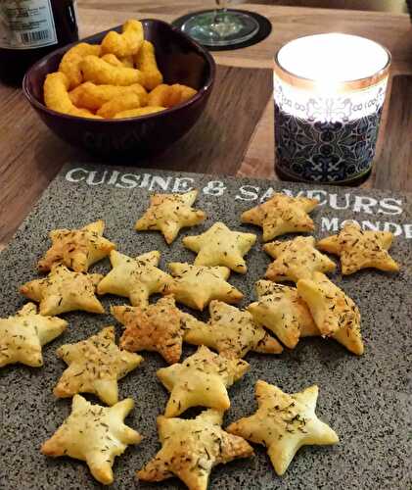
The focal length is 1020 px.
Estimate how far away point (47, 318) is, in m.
0.587
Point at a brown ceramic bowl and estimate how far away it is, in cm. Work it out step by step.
Pixel: (132, 128)
Opposite edges: (46, 122), (214, 72)
Apparent size = sqrt((214 - 46)^2 + (122 - 72)^2) = 175 px
True size ≈ 12.0 cm
Depth = focal length * true size / apparent size = 1020 * 12.0 / 175 = 69.9 cm
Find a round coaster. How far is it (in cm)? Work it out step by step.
Pixel: (237, 45)
Opposite edges: (171, 24), (270, 31)
Apparent size = sqrt((270 - 171)^2 + (31 - 24)^2) = 99 px
True size ≈ 8.7 cm
Depth = focal length * true size / apparent size = 1020 * 8.7 / 99 = 89.6 cm
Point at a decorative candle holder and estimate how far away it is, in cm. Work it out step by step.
Pixel: (329, 106)
Opposite edges: (317, 180), (339, 33)
Apparent size = sqrt((339 - 317)^2 + (180 - 33)^2) = 149 px
True size ≈ 9.5 cm
Depth = focal length * true size / apparent size = 1020 * 9.5 / 149 = 65.0 cm
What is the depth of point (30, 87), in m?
0.707
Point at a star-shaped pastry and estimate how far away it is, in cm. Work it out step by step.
Pixel: (284, 423)
Opposite edges: (231, 423), (335, 432)
Apparent size = sqrt((335 - 231)^2 + (432 - 423)^2) = 104 px
True size ≈ 5.4 cm
Depth = focal length * true size / apparent size = 1020 * 5.4 / 104 = 53.0 cm
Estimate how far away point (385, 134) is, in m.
0.733
